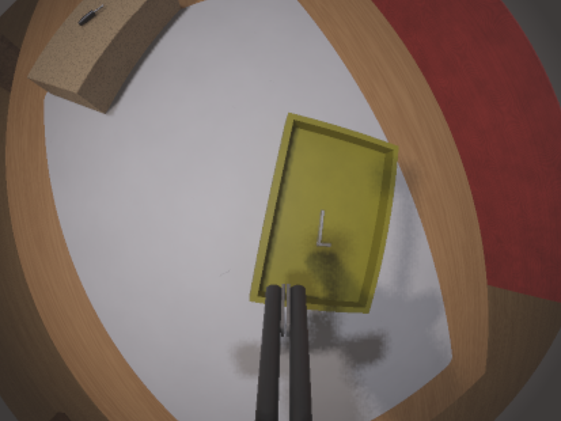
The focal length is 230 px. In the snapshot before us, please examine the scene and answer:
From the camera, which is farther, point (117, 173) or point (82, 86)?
point (117, 173)

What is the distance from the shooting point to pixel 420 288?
0.235m

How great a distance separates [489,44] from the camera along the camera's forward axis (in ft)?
0.837

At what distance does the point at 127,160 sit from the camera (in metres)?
0.199

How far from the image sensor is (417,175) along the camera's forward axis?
9.35 inches

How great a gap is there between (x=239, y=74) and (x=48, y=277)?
1.136ft

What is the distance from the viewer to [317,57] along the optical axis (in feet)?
0.736

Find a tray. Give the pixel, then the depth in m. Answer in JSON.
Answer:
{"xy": [351, 217], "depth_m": 0.222}

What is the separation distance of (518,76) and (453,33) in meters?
0.193

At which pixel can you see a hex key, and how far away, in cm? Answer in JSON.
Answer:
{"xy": [319, 231], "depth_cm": 21.4}

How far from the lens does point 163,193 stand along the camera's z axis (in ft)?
0.670

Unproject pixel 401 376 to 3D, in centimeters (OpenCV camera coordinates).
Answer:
(16.3, 23.2, 23.2)

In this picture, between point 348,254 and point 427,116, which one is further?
point 427,116

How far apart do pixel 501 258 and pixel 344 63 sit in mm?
677

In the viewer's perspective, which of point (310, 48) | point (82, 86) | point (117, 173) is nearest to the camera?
point (82, 86)

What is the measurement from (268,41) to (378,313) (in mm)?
334

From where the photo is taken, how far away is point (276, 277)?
8.36 inches

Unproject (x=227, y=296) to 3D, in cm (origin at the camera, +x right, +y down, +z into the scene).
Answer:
(-5.1, 8.3, 21.0)

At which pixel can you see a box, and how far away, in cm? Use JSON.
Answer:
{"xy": [105, 40], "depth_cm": 14.0}

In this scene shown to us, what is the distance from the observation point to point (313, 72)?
223mm
